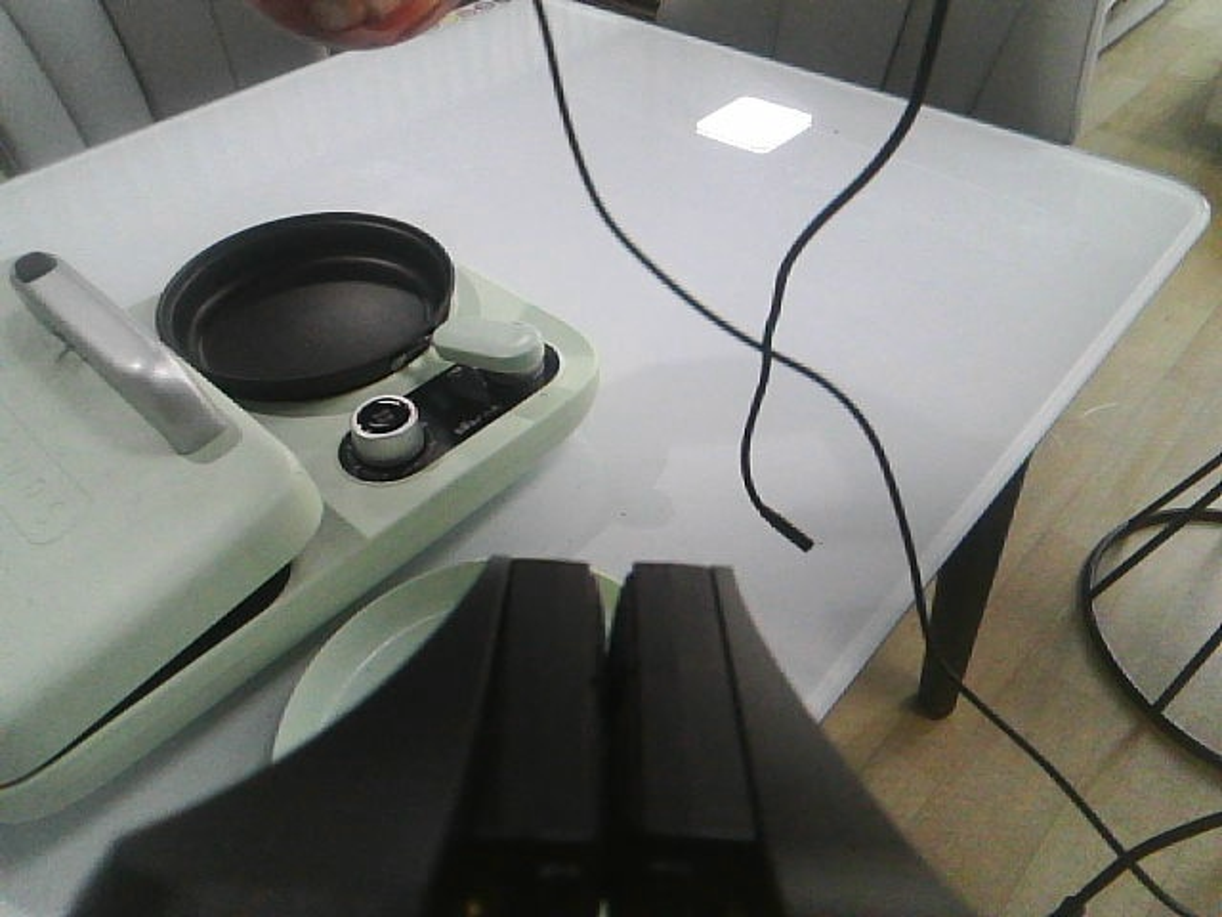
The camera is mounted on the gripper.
the silver handle @ (x=128, y=358) width (real) ... 23 mm
